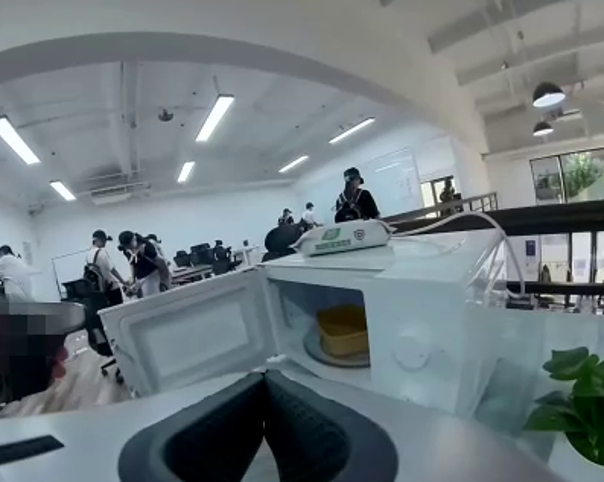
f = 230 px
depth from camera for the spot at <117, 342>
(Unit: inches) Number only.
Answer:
13.0
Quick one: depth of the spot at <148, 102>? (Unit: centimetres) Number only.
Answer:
288.0
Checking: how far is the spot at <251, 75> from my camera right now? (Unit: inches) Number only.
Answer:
128.2
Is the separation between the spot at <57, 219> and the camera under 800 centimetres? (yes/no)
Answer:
yes
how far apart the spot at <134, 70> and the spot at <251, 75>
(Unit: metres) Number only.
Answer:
1.819
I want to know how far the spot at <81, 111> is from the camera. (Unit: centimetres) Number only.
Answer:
216.6
